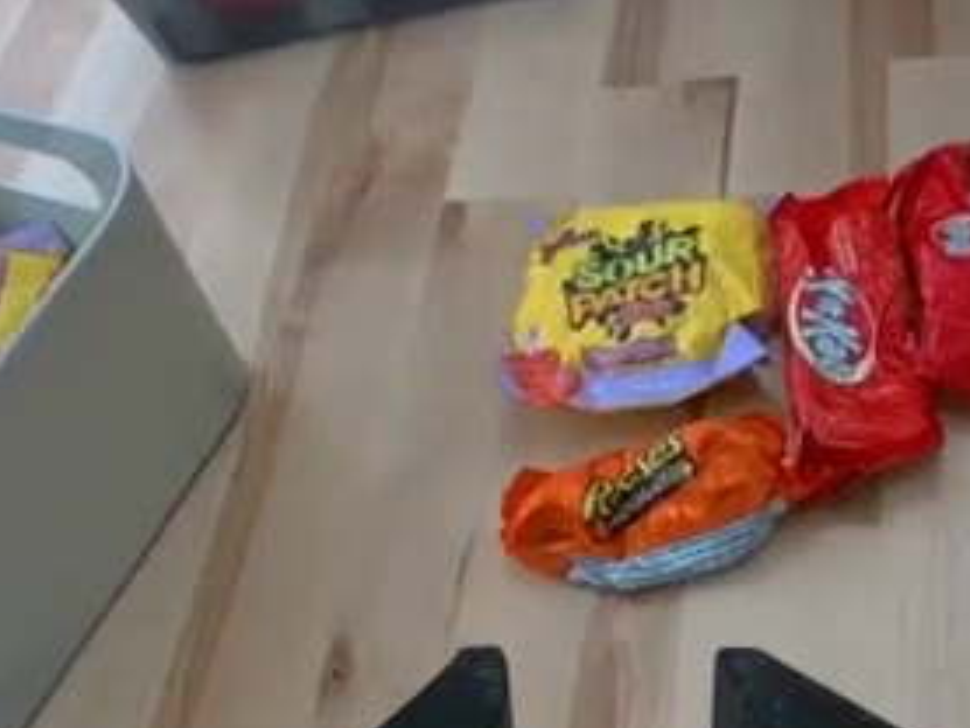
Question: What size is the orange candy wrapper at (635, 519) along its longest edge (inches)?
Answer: Approximately 2.6 inches.

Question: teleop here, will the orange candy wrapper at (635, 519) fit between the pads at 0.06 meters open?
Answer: Yes

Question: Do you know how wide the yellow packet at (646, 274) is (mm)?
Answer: roughly 66 millimeters

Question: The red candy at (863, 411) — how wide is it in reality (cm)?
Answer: Around 3.2 centimeters across.

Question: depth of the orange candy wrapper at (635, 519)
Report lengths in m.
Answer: The camera is 0.262 meters from the orange candy wrapper at (635, 519).

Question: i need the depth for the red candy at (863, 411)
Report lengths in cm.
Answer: Looks like 26.3 centimeters.

